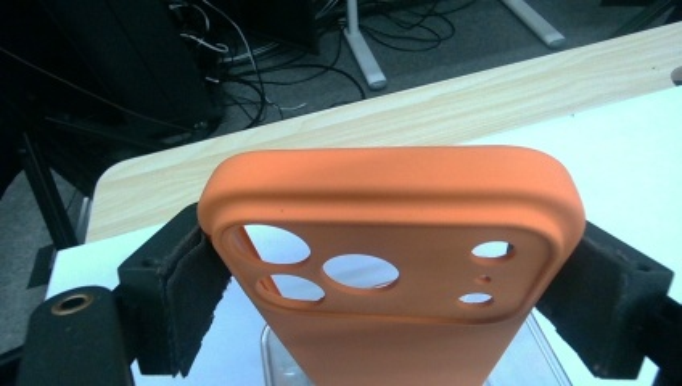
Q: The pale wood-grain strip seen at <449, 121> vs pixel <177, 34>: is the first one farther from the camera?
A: No
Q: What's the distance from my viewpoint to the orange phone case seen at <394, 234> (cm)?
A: From the look of it, the orange phone case seen at <394, 234> is 6.3 centimetres from the camera.
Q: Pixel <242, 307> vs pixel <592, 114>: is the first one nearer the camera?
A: Yes
